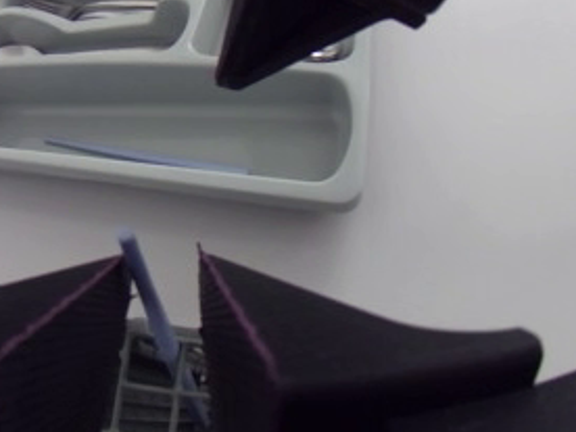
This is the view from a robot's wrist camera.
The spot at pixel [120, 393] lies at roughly 5.3 inches from the camera.
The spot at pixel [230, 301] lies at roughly 2.8 inches from the camera.
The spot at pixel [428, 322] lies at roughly 9.7 inches from the camera.
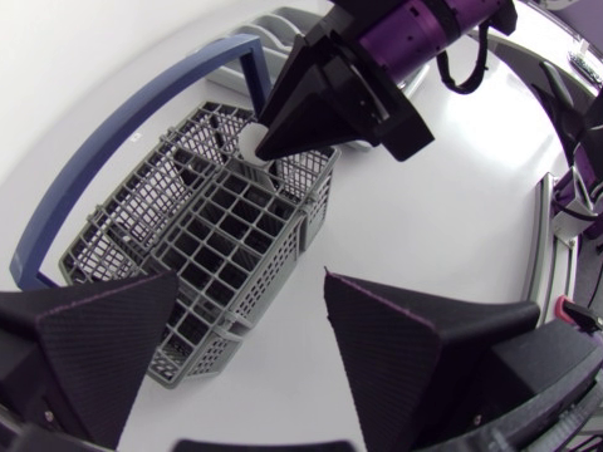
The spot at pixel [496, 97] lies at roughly 18.0 inches from the camera.
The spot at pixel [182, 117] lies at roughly 16.1 inches from the camera.
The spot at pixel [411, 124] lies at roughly 4.0 inches from the camera.
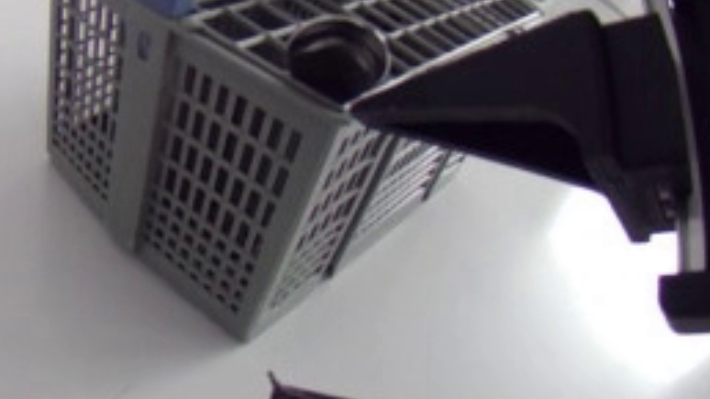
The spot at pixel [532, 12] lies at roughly 13.0 inches from the camera.
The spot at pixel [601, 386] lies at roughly 12.6 inches from the camera.
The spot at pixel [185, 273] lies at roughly 9.7 inches from the camera.
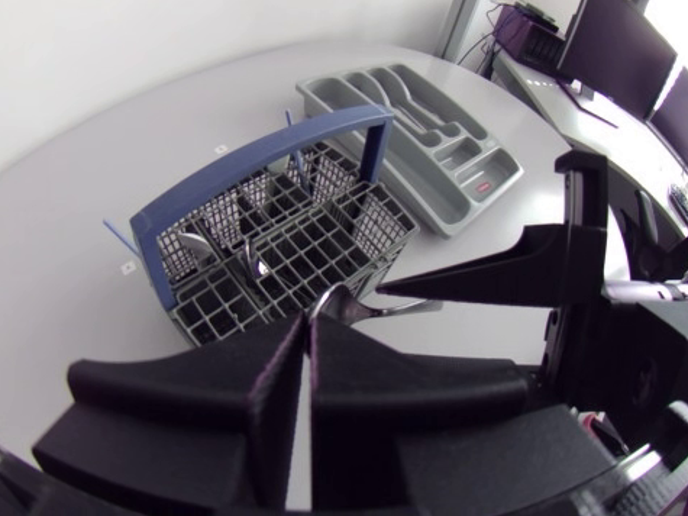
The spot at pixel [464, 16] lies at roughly 28.0 inches from the camera.
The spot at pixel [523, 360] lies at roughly 15.1 inches from the camera.
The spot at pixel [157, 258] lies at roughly 6.6 inches from the camera.
